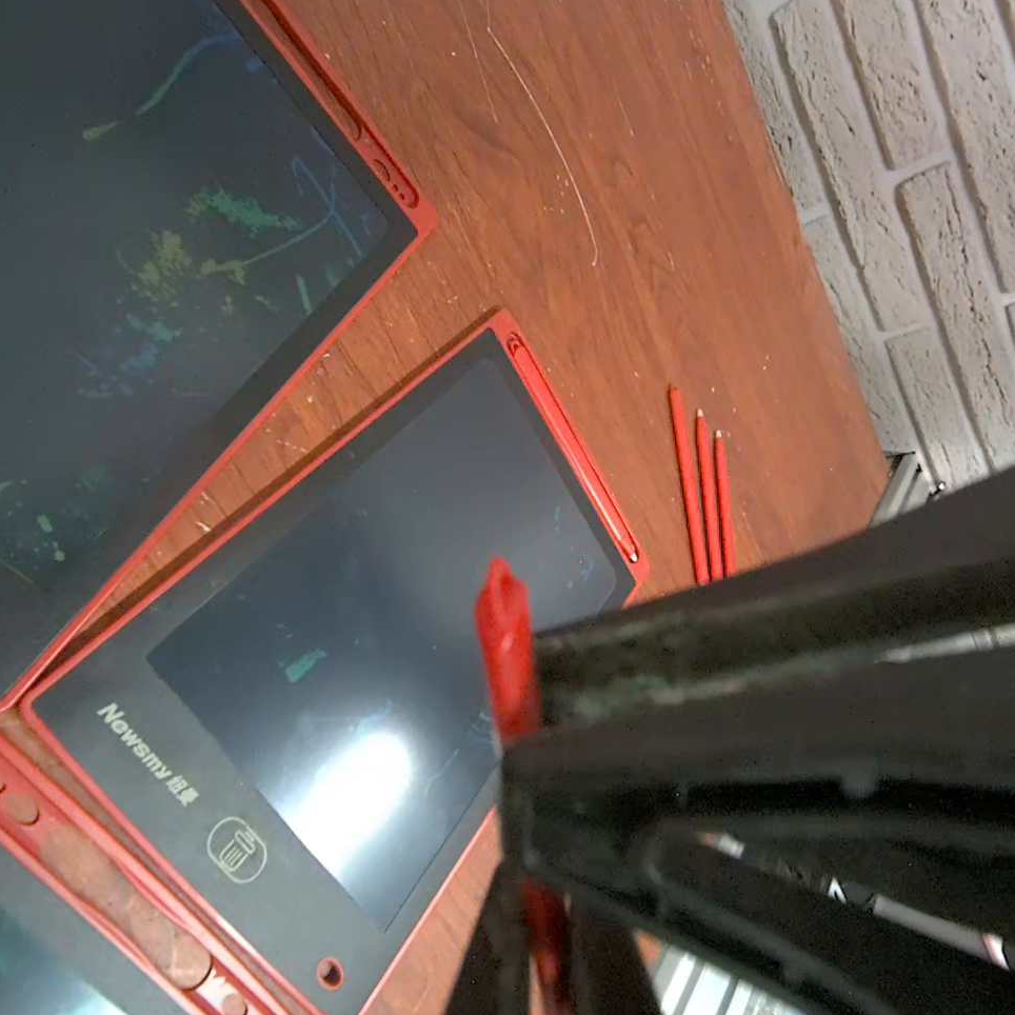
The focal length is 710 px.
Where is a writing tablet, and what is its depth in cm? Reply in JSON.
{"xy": [272, 719], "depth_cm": 22.5}
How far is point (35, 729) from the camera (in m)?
0.184
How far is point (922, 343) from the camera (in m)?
0.579
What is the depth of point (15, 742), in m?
0.182
